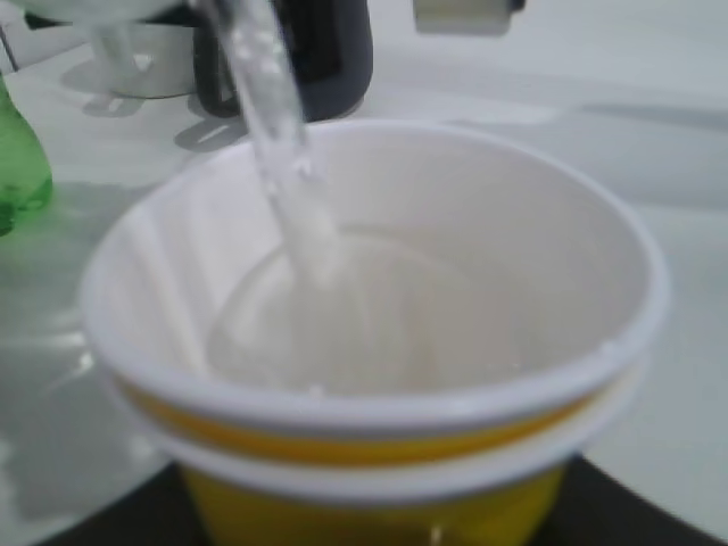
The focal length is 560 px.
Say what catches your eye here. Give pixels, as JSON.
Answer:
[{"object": "clear stream", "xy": [279, 171]}]

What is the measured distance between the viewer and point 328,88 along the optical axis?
0.980 ft

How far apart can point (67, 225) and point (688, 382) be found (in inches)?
9.64

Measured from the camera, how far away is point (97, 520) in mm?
66

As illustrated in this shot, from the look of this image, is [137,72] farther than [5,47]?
No

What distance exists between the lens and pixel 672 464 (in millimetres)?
146

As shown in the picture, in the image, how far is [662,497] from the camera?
139 mm

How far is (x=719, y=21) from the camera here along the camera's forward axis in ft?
1.393

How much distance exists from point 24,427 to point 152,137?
0.625ft

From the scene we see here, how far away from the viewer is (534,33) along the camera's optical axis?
1.392 feet

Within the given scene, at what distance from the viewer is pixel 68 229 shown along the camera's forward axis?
0.246 meters

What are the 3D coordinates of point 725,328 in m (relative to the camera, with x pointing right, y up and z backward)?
(0.117, -0.024, -0.183)

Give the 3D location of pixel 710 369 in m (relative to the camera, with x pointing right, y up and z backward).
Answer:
(0.104, -0.035, -0.169)

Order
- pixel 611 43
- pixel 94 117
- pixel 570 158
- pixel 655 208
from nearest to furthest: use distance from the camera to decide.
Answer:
pixel 655 208 → pixel 570 158 → pixel 94 117 → pixel 611 43

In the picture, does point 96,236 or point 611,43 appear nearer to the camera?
point 96,236

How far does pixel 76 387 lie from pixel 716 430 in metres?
0.186

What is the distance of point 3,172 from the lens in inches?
9.40

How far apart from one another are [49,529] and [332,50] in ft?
0.772
